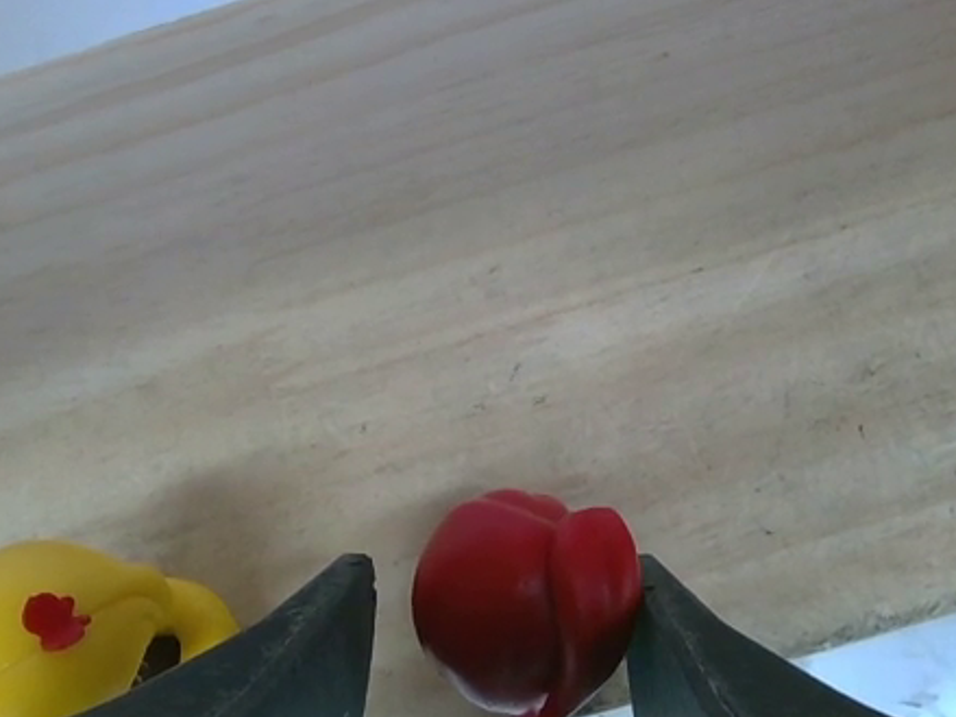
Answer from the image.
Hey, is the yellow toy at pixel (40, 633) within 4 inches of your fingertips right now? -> Yes.
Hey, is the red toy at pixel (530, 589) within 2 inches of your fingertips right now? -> Yes.
